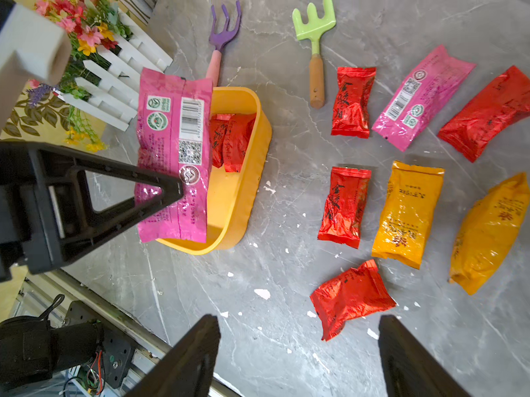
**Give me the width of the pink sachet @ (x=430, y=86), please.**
6.0 cm.

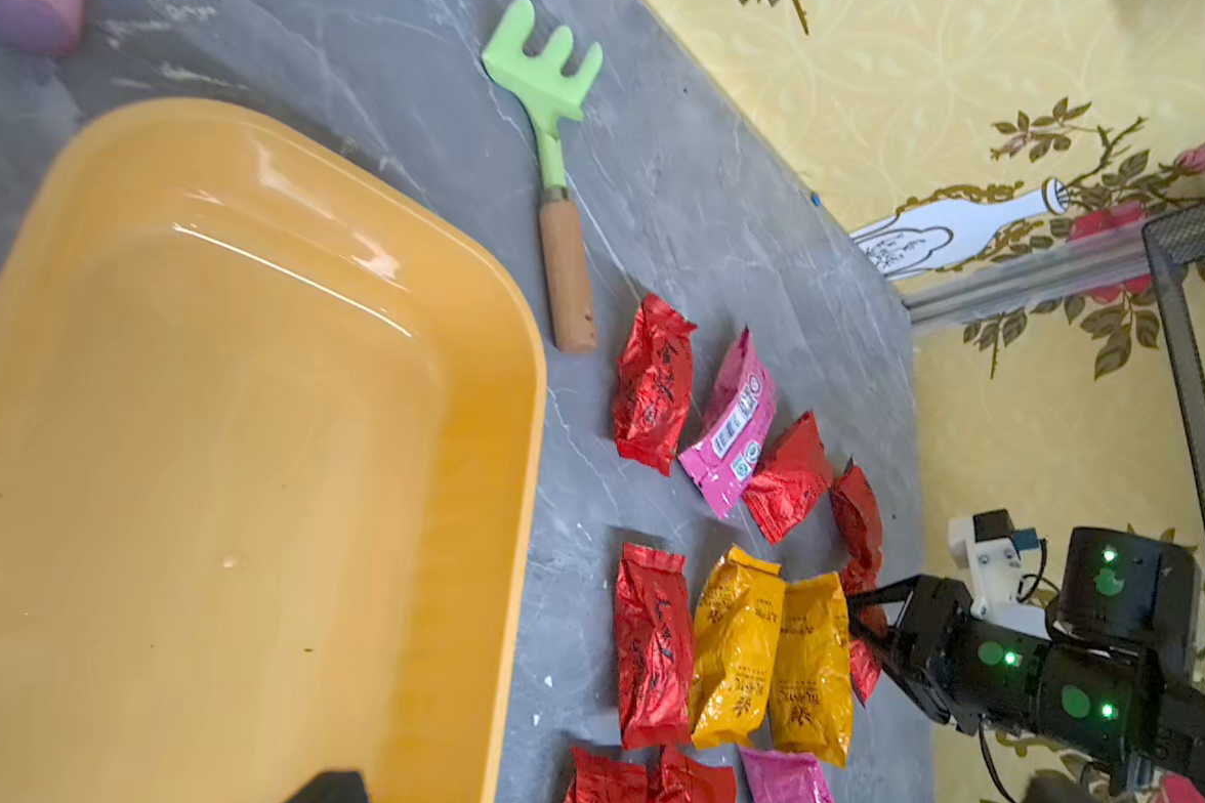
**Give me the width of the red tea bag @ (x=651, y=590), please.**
4.3 cm.

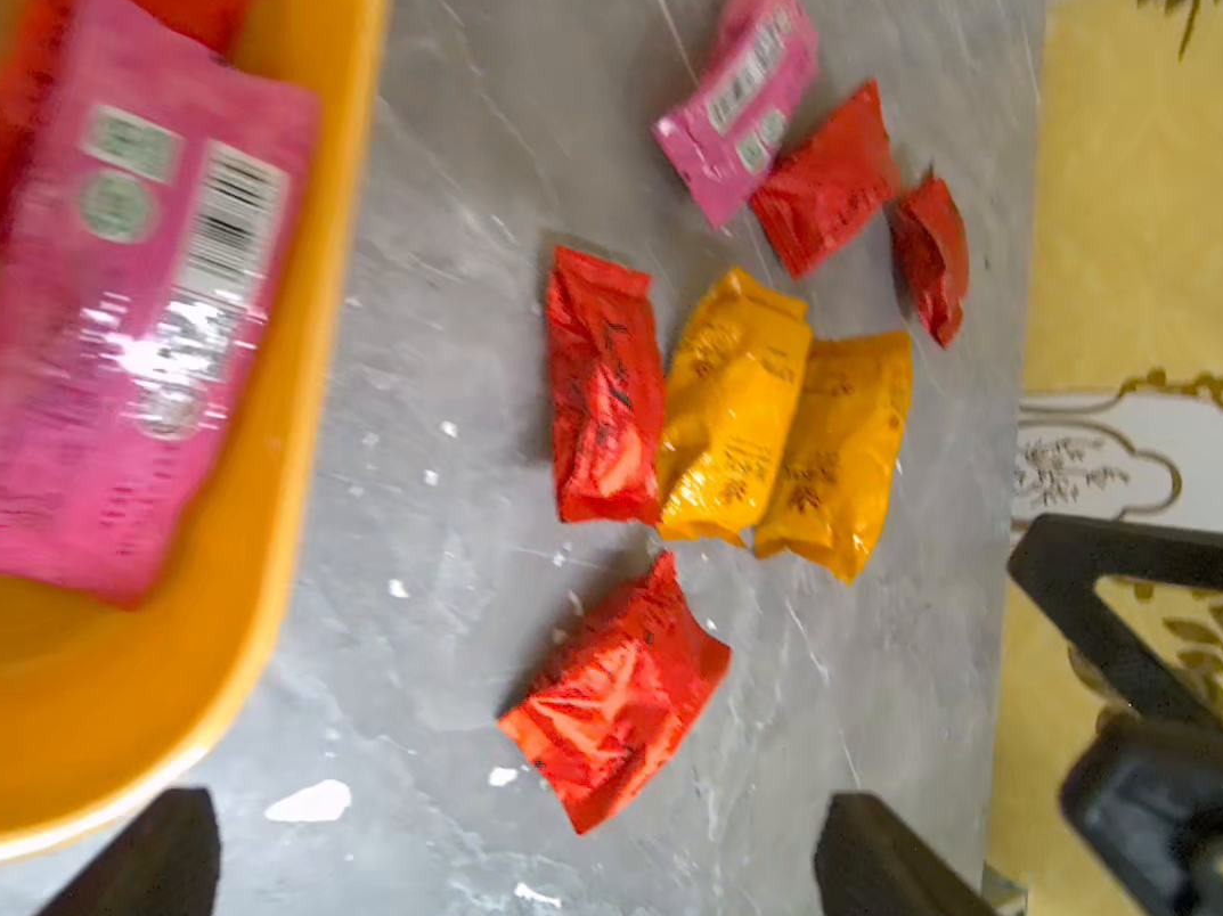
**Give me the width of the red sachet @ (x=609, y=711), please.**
5.6 cm.

